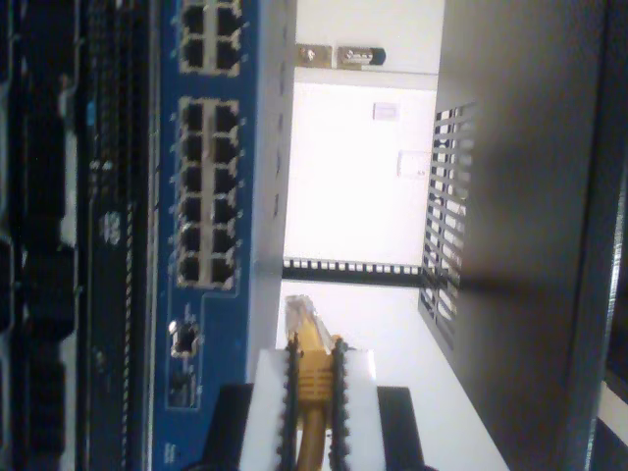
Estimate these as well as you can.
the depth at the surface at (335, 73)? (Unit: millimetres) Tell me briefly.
That's 2879 mm.

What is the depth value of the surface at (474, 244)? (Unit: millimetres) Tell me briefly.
Depth: 466 mm.

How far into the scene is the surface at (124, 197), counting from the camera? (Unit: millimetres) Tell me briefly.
Estimated at 263 mm.

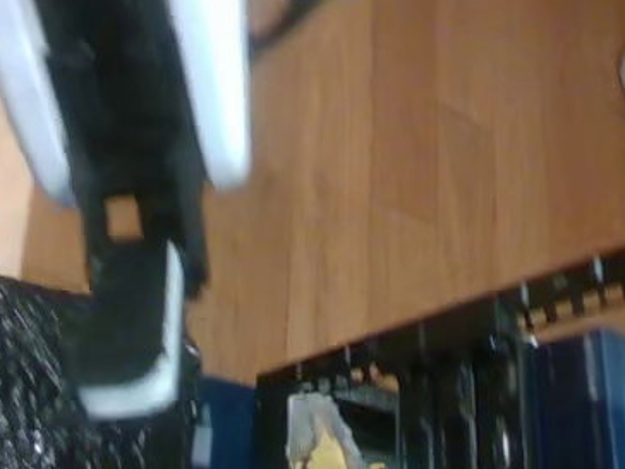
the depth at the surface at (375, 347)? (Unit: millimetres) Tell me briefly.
That's 587 mm.

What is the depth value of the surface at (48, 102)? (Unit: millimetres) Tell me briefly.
Depth: 256 mm.

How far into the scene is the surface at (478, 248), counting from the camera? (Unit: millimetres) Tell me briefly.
Estimated at 2101 mm.

